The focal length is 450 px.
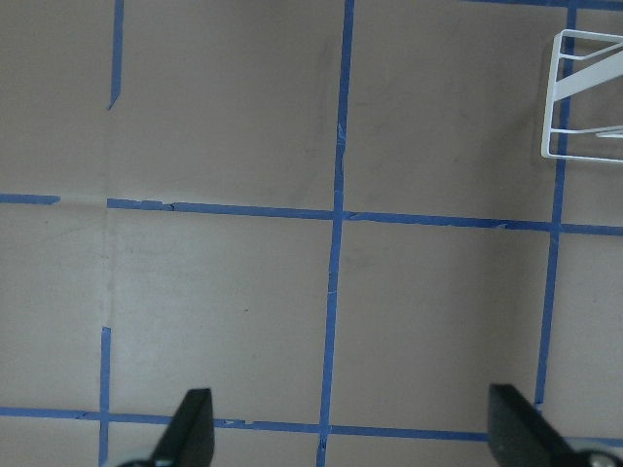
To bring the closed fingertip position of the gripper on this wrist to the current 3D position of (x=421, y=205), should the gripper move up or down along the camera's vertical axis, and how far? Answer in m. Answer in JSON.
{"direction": "up", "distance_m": 0.088}

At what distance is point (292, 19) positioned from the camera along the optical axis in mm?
479

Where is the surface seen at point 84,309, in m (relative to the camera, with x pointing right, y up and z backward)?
(-0.253, -0.084, -0.499)

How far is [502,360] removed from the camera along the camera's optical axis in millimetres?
504

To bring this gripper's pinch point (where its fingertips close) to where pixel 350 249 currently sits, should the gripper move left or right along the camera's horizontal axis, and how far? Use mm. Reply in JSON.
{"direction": "right", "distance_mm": 29}

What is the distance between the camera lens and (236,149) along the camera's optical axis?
0.49 meters

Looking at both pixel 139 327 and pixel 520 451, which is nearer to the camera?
pixel 520 451

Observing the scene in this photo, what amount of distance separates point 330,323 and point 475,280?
0.17 meters

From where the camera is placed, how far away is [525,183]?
1.610 feet

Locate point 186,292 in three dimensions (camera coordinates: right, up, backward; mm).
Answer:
(-140, -65, -498)

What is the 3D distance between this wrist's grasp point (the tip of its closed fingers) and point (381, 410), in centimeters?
38.0

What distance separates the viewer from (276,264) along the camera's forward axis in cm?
49.6

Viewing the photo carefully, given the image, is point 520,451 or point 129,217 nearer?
point 520,451

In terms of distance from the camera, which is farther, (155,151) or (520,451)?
(155,151)

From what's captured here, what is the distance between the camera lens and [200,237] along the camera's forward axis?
19.44 inches

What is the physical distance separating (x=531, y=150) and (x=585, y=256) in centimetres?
13.2

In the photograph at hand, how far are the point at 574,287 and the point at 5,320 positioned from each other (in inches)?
24.84

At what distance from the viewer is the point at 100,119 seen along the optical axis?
48.5 centimetres

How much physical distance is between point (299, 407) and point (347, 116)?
1.066ft

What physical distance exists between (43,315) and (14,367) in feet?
0.23

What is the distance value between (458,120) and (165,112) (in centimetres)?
31.4

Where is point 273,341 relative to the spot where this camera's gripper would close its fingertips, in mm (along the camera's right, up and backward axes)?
(-57, -61, -341)

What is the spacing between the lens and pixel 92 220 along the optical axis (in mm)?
492

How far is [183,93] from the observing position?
48.4 centimetres

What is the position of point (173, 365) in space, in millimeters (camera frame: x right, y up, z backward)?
(-155, -146, -503)
